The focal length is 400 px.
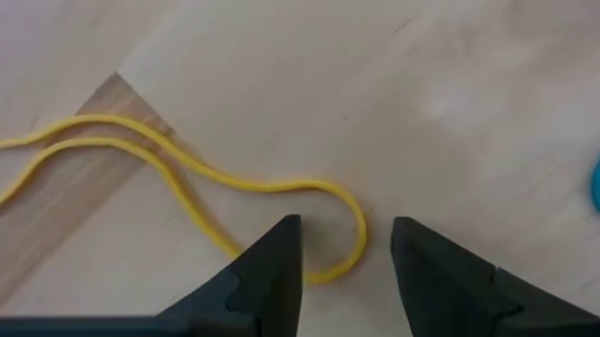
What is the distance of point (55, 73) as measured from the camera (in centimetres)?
10.6

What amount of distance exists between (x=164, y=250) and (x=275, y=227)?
0.038 meters

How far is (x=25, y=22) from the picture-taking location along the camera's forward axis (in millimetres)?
104

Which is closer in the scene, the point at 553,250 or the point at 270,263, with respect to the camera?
the point at 270,263

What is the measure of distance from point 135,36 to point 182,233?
0.054m

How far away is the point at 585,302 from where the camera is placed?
10.9cm

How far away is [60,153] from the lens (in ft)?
0.365

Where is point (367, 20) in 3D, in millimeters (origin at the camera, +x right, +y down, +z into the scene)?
(16, -36, 97)

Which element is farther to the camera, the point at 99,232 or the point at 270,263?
the point at 99,232

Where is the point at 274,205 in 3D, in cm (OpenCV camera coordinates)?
(-0.7, 1.0, 11.0)

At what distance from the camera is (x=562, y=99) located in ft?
0.318

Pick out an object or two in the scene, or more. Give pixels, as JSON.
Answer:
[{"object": "yellow rubber band", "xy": [165, 171]}]

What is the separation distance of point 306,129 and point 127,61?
49mm

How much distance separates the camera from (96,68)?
0.344ft

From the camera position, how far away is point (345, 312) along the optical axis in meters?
0.116

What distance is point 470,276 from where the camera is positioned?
70mm
